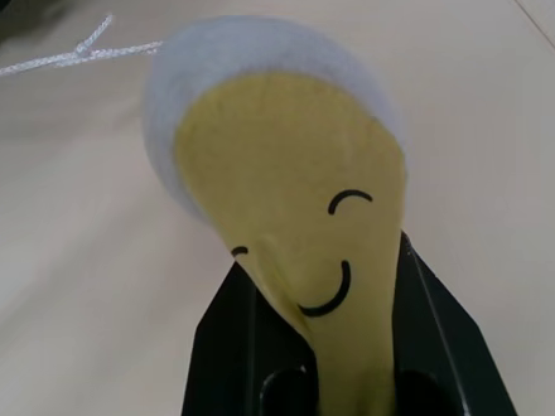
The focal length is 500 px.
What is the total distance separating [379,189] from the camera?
2.64 inches

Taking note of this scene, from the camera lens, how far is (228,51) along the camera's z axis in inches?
3.23

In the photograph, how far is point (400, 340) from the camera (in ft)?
0.204

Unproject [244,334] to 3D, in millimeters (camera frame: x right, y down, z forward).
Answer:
(-4, 16, 65)

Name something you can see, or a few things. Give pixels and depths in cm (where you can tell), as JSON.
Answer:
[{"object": "white string", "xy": [10, 66]}, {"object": "yellow-and-white plush charm", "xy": [288, 163], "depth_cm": 6.7}]

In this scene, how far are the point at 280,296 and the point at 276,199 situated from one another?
0.49 inches

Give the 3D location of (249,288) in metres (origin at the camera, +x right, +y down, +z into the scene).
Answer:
(-0.004, 0.011, 0.071)

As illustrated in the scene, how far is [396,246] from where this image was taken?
6.6 cm

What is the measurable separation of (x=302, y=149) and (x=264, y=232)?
0.013 metres

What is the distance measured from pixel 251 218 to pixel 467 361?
32mm

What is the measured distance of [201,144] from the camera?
0.230 ft

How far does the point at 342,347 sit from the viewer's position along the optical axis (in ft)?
0.199

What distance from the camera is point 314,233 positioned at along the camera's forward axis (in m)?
0.062

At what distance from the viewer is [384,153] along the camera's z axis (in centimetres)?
6.9
